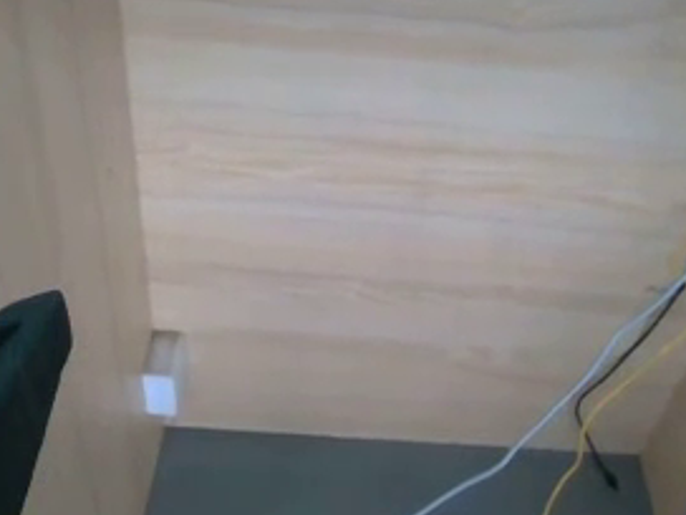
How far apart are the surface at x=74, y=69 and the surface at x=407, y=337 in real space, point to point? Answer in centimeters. 58.5 centimeters.
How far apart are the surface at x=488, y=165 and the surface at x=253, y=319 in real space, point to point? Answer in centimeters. 34.8 centimeters.
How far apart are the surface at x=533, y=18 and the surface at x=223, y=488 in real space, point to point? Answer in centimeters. 70.8 centimeters.
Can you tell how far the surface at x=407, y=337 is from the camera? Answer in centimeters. 108.9 centimeters.
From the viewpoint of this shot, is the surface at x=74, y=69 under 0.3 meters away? Nope.
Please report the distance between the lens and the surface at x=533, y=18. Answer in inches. 32.9 inches.
